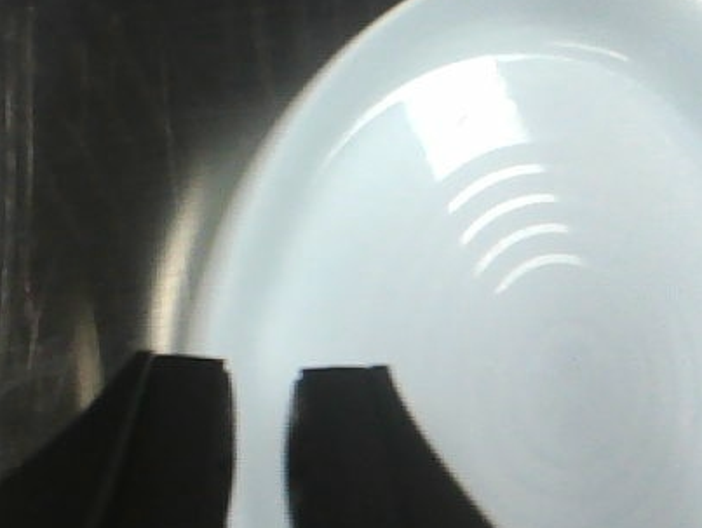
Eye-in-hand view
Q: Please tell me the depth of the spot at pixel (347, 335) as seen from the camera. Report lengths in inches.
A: 6.6 in.
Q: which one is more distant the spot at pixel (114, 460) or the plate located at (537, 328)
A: The plate located at (537, 328).
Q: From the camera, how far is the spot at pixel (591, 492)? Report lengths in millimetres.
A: 189 mm.
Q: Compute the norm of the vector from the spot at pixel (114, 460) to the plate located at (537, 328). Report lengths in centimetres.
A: 11.9 cm.
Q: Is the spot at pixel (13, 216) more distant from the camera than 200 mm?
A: No.
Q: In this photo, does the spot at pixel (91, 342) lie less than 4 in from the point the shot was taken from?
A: No.
